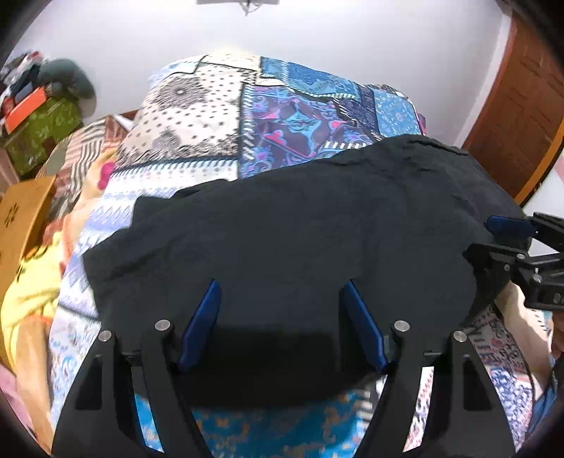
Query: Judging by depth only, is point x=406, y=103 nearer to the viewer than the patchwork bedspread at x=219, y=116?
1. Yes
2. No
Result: 2
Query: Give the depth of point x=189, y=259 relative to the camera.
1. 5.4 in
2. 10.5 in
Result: 1
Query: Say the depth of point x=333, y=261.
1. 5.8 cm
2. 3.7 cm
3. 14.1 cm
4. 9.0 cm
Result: 3
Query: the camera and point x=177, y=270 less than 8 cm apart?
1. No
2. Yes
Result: 1
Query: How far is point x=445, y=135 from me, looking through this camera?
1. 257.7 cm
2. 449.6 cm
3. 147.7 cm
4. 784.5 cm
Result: 3
